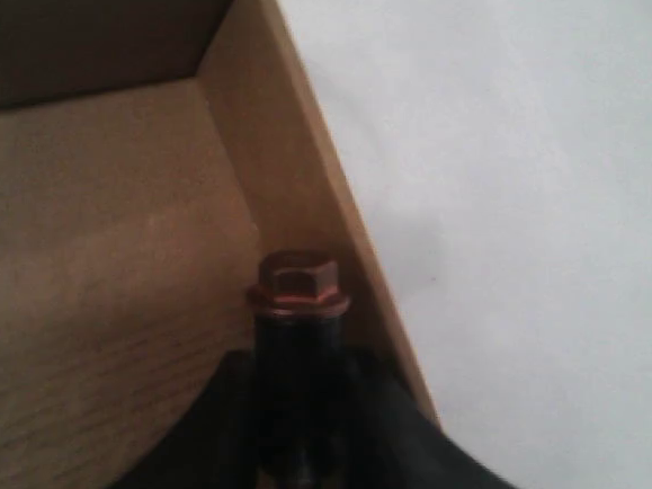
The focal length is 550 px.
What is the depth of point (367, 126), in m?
0.212
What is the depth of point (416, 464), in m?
0.073
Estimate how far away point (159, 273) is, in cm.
16.6
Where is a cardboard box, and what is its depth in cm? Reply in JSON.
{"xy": [105, 223], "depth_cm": 16.4}
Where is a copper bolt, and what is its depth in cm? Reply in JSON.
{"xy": [297, 285], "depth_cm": 10.3}
